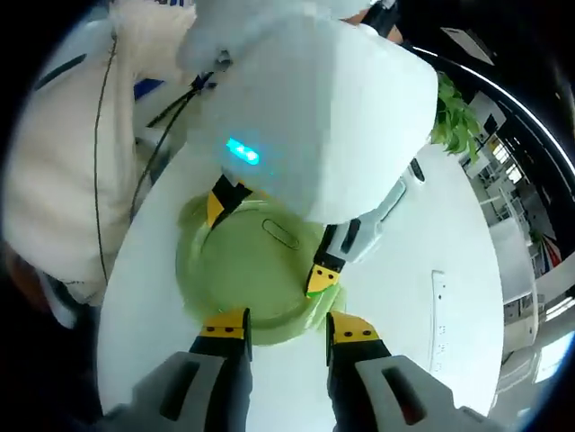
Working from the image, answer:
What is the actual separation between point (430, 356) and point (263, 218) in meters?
0.401

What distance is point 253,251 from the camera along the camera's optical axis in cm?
18.4

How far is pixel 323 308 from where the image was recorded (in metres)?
0.168

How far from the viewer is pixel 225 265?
0.554 ft

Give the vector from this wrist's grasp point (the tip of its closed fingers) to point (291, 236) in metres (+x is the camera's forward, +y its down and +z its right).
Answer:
(0.076, -0.041, -0.016)

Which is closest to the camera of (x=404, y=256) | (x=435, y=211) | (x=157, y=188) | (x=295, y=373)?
(x=295, y=373)

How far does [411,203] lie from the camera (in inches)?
16.42

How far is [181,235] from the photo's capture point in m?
0.163

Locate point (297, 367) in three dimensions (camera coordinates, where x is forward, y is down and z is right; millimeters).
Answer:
(193, 185, 2)

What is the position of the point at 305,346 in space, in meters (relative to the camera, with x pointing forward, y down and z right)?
(0.210, 0.161, 0.011)

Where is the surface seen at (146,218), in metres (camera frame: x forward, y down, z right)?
(0.227, -0.007, -0.229)

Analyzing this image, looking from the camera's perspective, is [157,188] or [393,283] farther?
[393,283]

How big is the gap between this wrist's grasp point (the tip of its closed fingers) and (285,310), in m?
0.049

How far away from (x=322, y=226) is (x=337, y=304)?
87 mm

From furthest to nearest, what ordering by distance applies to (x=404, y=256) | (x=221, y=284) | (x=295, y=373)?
1. (x=404, y=256)
2. (x=295, y=373)
3. (x=221, y=284)

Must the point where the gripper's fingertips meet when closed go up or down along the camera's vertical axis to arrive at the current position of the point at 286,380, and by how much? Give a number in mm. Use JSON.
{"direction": "down", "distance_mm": 144}

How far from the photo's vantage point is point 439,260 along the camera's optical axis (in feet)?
1.162

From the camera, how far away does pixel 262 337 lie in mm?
142

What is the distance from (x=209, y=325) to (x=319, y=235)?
151mm

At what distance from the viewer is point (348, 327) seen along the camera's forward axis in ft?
0.271

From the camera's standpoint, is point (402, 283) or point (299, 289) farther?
point (402, 283)

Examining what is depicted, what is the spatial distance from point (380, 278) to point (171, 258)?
12.71 inches

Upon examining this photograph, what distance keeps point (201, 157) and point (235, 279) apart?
10.11 inches

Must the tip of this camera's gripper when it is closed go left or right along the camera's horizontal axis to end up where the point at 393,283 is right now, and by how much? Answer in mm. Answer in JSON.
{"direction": "right", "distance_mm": 160}

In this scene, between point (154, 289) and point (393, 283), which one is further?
point (393, 283)

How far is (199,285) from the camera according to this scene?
0.149 metres

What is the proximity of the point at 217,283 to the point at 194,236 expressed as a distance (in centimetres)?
5.2
